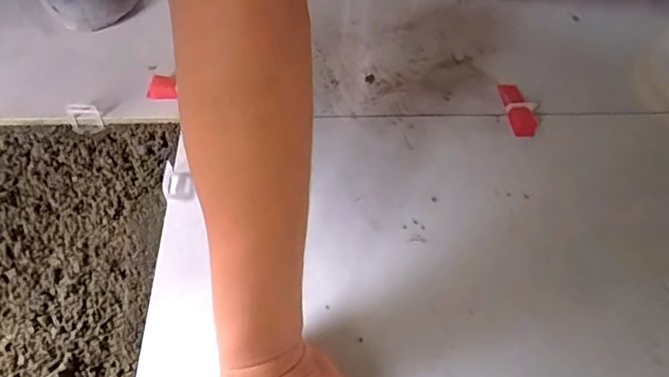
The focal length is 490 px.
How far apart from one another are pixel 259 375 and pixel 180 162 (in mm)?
229

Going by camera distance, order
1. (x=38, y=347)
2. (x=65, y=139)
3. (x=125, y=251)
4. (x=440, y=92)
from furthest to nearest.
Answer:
(x=440, y=92) > (x=65, y=139) > (x=125, y=251) > (x=38, y=347)

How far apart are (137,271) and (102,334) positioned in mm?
55

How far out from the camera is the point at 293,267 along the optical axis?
1.001 feet

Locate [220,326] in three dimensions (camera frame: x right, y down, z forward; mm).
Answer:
(-70, 84, 300)

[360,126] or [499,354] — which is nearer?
[499,354]

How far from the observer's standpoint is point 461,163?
47.0 centimetres

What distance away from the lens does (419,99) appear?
1.682 ft

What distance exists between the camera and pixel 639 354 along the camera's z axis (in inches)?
14.73

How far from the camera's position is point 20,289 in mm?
379

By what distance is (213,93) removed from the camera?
23.6 centimetres

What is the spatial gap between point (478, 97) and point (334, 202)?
0.653ft

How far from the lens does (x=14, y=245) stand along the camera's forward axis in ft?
1.318

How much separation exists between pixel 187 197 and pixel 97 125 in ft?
0.469

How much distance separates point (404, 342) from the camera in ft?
1.194

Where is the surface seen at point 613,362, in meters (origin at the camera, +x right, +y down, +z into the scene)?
(0.214, 0.134, 0.375)

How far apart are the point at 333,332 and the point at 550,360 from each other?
0.543ft

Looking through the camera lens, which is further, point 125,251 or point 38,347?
point 125,251

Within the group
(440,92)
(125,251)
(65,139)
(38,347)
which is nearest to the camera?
(38,347)

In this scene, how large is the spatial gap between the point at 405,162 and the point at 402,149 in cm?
1.6

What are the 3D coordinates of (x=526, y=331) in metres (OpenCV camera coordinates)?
(0.148, 0.110, 0.377)

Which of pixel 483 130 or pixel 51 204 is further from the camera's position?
pixel 483 130

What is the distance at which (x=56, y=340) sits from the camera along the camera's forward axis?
35.4 centimetres
